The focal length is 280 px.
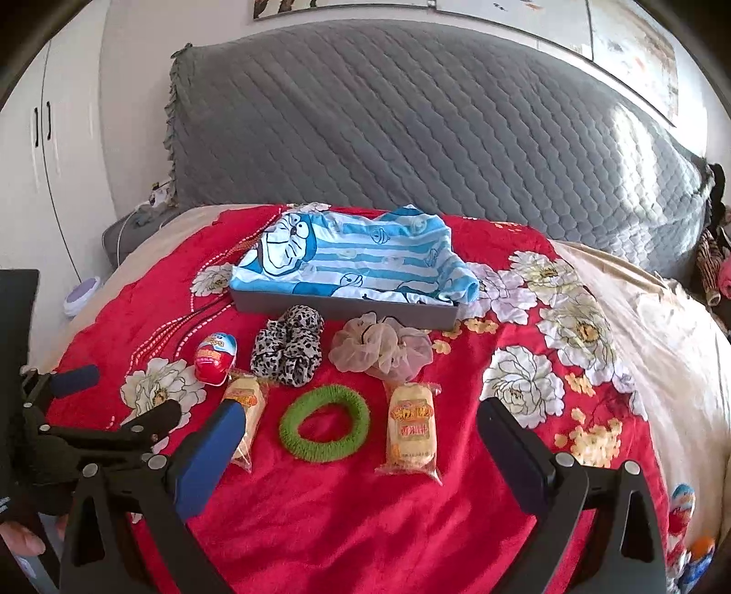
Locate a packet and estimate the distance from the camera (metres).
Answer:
(411, 430), 0.212 metres

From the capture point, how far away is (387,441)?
0.215 meters

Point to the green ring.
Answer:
(325, 423)

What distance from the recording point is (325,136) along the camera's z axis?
582 mm

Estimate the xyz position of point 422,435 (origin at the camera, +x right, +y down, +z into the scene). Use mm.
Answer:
(48, 94, 207)

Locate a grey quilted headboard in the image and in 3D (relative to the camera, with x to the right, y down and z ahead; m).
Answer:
[411,114], at (0.122, -0.504, 0.560)

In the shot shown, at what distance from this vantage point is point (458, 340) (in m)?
0.302

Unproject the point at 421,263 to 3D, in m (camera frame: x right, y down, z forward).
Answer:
(0.084, -0.076, 0.390)

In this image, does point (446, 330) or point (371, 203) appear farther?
point (371, 203)

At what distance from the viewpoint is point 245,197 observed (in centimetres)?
64.4

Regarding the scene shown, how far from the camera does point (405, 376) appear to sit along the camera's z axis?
256 millimetres

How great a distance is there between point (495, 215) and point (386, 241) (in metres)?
0.427

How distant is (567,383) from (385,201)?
616 mm

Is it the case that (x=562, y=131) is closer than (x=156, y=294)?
No

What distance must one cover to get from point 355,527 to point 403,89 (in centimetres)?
80.7

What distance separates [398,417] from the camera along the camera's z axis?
8.71 inches

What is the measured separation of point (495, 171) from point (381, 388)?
2.156 ft

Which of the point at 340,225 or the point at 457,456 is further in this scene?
the point at 340,225

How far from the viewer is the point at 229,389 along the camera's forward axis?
0.780 ft

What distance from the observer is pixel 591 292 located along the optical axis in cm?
39.4
